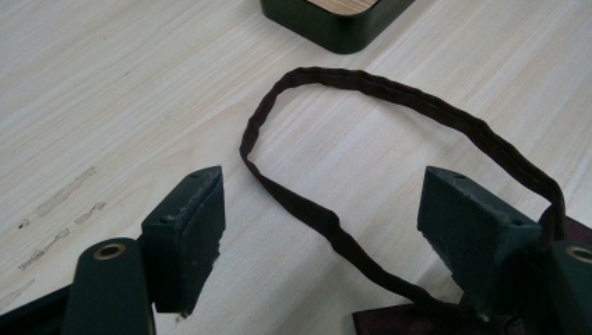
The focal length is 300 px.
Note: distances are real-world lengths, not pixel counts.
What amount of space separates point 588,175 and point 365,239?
0.120 metres

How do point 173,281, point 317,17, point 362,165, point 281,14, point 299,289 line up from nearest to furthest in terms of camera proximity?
point 173,281 < point 299,289 < point 362,165 < point 317,17 < point 281,14

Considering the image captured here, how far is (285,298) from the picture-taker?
0.142 meters

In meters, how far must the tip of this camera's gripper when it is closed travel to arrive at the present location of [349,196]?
0.052

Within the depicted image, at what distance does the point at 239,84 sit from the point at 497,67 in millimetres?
167

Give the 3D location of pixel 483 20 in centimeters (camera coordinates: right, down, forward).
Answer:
(13.2, -10.4, 21.1)

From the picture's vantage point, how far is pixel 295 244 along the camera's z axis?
0.500 feet

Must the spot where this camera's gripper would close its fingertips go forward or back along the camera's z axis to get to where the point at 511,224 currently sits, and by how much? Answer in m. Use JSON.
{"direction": "back", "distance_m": 0.044}

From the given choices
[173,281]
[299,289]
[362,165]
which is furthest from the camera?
[362,165]

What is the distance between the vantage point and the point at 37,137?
202 millimetres

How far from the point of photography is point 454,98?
0.184 metres

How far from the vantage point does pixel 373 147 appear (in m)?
0.174

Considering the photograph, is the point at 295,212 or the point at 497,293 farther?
the point at 295,212

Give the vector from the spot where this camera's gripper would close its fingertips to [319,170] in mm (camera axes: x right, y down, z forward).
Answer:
(3, -6, 56)

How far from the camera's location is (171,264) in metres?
0.068

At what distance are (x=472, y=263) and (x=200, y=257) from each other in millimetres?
71

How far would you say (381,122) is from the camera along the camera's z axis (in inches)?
7.11

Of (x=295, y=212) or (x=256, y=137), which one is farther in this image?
(x=256, y=137)

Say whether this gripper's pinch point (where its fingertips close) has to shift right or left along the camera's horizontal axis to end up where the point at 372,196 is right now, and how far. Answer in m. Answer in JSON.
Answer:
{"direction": "right", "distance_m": 0.031}

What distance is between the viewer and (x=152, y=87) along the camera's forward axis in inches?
8.35

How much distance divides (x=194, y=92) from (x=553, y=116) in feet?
0.720

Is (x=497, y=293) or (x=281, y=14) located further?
(x=281, y=14)

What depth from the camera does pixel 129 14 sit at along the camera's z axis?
0.832ft

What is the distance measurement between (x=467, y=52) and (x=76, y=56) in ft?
0.946

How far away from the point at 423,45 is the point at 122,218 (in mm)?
219

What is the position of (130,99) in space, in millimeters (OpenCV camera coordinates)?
(-115, -47, 209)

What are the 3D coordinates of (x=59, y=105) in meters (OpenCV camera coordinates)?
(-0.168, -0.044, 0.213)
